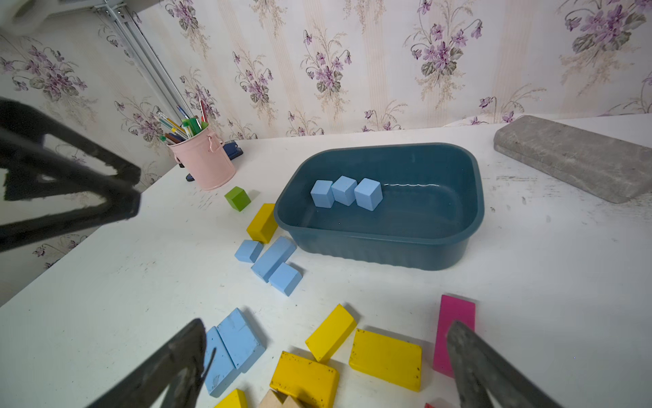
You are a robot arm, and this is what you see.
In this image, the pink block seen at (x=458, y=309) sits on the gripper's right.
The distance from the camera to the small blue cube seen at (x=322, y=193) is 14.4 inches.
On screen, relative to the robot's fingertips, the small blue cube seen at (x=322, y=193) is higher.
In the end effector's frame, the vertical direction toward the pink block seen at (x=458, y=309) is down.
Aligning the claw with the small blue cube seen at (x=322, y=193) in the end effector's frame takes 0.5 inches to the left and 2.5 inches down.
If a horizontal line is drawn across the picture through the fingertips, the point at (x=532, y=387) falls below it.
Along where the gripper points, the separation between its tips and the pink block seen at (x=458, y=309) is 3.5 inches.
